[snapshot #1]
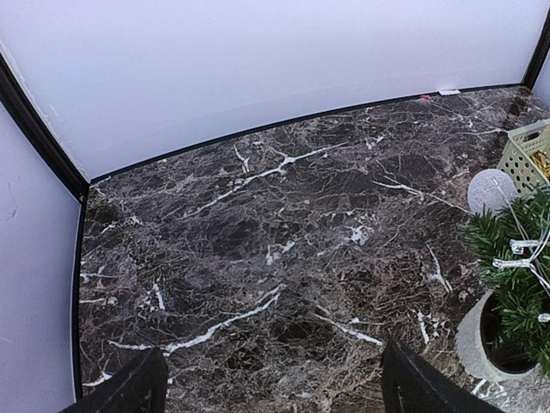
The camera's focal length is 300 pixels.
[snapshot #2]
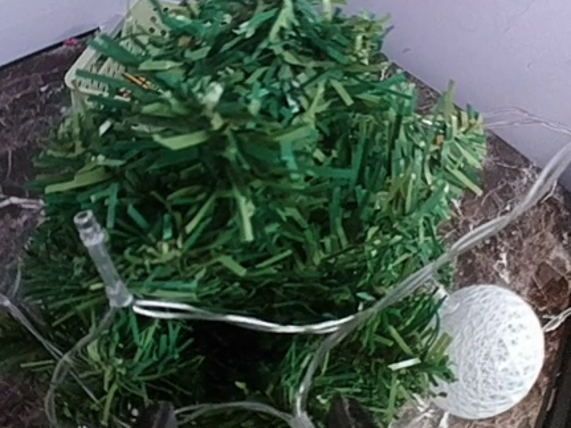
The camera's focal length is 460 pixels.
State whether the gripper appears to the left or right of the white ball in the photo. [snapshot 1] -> Left
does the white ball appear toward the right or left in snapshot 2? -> Right
